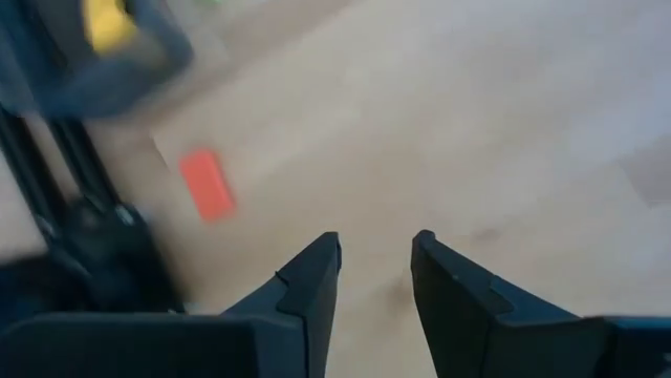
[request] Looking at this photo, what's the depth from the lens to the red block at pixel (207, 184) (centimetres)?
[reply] Looks like 30.4 centimetres.
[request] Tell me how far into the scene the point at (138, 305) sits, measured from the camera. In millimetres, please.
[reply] Depth: 290 millimetres.
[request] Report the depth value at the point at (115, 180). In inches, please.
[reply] 12.8 inches from the camera.
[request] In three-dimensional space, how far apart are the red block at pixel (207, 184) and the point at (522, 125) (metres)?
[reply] My estimate is 0.282 metres.
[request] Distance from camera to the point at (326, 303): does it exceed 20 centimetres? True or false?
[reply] False
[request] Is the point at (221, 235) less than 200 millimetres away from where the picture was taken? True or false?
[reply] False
